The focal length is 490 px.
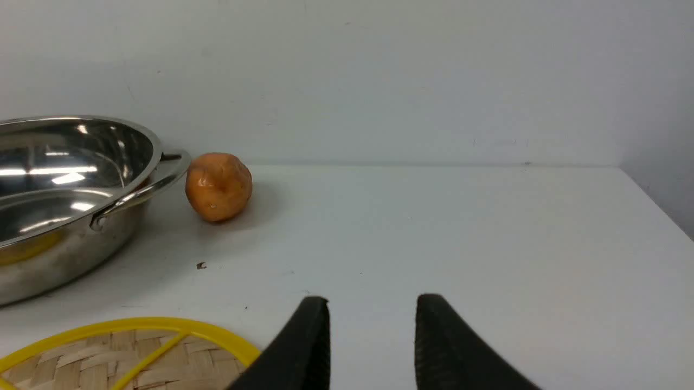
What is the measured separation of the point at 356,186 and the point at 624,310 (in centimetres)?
27.6

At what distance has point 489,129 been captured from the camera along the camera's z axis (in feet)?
1.838

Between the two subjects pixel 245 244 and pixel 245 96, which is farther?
pixel 245 96

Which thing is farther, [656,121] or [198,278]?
[656,121]

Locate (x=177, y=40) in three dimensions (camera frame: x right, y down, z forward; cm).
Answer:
(-19.2, -17.4, 52.6)

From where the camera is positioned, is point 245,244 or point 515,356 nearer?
point 515,356

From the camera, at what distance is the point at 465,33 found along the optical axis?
504 millimetres

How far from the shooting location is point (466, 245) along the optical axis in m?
0.437

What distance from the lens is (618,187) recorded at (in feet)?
1.724

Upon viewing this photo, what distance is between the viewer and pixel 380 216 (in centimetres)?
47.9

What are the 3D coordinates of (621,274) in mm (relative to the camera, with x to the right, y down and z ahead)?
(215, 57, 401)

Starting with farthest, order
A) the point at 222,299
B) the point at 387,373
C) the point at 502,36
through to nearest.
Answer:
the point at 502,36
the point at 222,299
the point at 387,373

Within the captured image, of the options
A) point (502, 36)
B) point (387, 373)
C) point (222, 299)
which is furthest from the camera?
point (502, 36)

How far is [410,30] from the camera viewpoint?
1.658 feet

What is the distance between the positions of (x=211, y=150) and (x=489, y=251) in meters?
0.350

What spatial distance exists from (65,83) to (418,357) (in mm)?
588

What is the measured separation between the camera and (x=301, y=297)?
382 mm

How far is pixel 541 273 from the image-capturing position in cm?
40.4

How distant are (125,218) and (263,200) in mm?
142

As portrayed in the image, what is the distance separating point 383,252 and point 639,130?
0.341 metres

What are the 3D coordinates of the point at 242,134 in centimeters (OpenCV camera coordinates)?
(-13.5, -8.2, 58.0)

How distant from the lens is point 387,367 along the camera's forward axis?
12.72 inches

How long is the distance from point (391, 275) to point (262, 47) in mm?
287
